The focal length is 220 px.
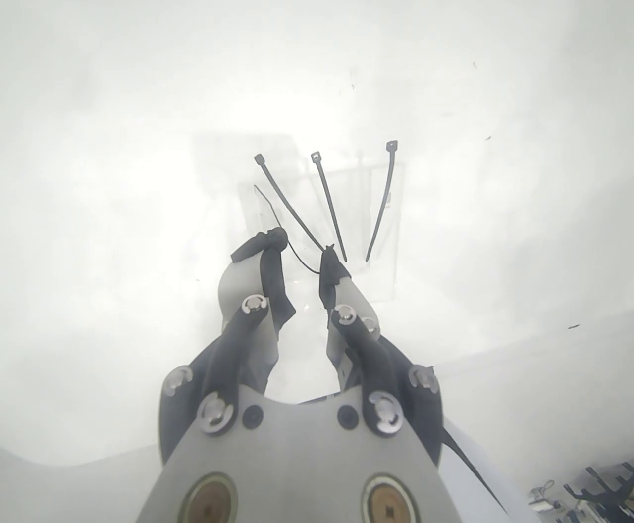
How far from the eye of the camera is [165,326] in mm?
208

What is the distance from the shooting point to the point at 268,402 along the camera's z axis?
2.47 inches

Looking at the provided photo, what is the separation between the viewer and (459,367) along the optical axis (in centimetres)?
30.4

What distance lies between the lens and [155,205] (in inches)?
6.39

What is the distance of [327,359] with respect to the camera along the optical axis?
24.0 cm

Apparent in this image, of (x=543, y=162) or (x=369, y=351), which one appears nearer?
(x=369, y=351)

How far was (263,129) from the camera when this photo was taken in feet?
0.480

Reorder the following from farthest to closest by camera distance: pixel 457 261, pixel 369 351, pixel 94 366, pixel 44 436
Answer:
1. pixel 44 436
2. pixel 94 366
3. pixel 457 261
4. pixel 369 351

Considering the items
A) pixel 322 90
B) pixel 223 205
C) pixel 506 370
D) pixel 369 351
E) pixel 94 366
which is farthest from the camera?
pixel 506 370

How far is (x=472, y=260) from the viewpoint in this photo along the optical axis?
20.2cm

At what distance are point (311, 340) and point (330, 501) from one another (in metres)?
0.184

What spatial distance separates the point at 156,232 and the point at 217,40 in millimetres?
130

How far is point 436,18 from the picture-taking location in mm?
130

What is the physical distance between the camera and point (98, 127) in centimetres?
14.0

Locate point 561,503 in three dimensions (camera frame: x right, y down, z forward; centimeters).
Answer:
(266.6, 253.0, 228.6)

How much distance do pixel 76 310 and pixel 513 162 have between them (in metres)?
0.383

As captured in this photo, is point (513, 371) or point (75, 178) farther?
point (513, 371)

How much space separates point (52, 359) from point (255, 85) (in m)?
0.312

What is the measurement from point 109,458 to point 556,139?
0.563 m

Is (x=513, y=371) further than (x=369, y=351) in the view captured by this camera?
Yes

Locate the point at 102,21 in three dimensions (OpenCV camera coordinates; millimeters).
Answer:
(-111, -131, 121)

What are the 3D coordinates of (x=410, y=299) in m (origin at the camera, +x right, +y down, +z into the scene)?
(0.103, 0.039, 0.215)

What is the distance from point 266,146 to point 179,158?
6.0cm
